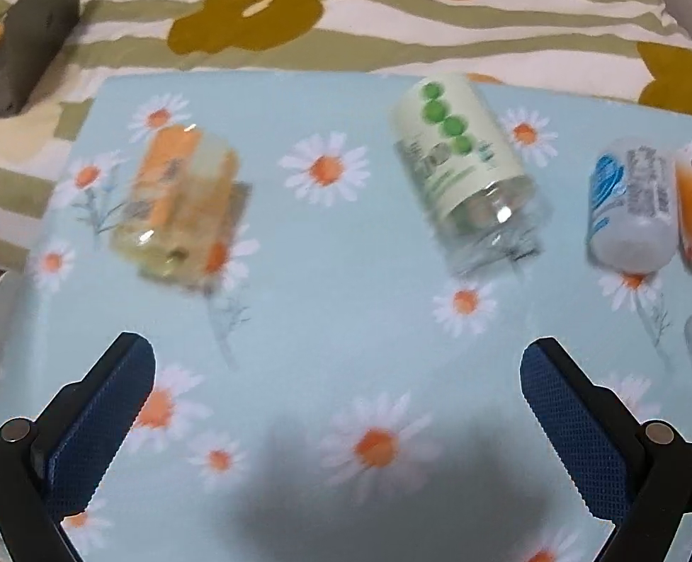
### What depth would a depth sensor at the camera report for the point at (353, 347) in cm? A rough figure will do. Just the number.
25

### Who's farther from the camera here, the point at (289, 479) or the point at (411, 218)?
point at (411, 218)

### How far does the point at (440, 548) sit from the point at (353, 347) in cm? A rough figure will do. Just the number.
13

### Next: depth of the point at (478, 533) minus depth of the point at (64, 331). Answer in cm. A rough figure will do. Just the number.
-4

